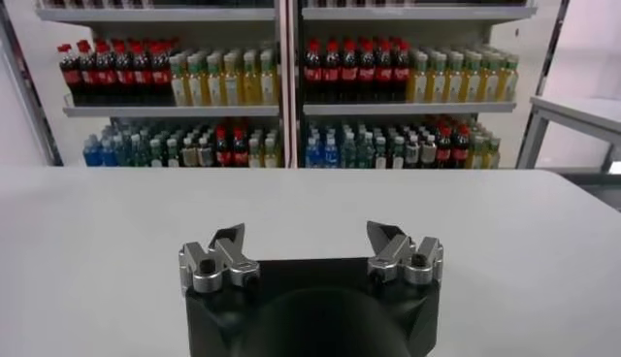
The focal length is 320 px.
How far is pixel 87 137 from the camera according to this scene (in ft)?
4.99

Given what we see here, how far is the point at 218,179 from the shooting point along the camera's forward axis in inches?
20.51

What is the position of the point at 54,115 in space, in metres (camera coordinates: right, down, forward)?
(-1.063, -0.272, 1.307)

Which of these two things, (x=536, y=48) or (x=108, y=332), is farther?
(x=536, y=48)

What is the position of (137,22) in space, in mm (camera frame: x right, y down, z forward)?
(-821, -741, 1482)

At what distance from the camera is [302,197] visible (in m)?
0.47

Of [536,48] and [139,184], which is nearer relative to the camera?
[139,184]

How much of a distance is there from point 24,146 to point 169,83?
1.56m

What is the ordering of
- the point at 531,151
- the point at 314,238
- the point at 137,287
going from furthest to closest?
the point at 531,151, the point at 314,238, the point at 137,287

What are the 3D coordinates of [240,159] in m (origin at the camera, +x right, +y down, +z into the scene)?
(-0.325, -0.100, 1.418)

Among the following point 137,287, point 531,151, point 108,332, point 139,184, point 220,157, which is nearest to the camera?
point 108,332

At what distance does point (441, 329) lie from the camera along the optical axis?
0.27 metres

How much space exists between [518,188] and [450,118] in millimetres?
1119

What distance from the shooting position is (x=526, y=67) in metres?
1.47

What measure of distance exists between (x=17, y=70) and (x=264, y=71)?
1719 mm

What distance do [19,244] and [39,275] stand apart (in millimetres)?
80

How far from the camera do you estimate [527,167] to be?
1.24 meters

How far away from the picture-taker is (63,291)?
30.2 centimetres

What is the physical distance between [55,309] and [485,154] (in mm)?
1507

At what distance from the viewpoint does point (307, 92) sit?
132.3 centimetres

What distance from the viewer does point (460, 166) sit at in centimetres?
142.6

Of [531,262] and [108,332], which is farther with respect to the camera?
[531,262]

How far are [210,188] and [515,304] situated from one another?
16.18 inches
